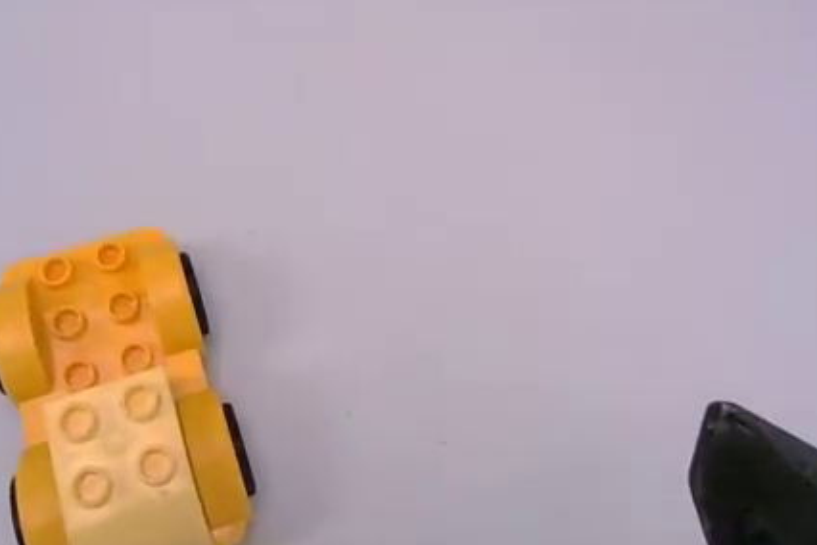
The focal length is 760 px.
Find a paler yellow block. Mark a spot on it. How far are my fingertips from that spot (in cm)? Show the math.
Where the fingertips would meet: at (331, 449), depth: about 9.5 cm
Paler yellow block: at (127, 448), depth: about 18.5 cm
Forward = object depth - fingertip depth = 18.5 - 9.5 = 9.0 cm
Right of the fingertips: about -5.0 cm
Down from the fingertips: about 3.3 cm
Total distance = sqrt(forward^2 + right^2 + down^2) = sqrt(9.0^2 + (-5.0)^2 + 3.3^2) = 10.8 cm
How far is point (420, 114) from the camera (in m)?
0.281
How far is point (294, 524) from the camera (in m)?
0.217
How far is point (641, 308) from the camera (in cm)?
25.5
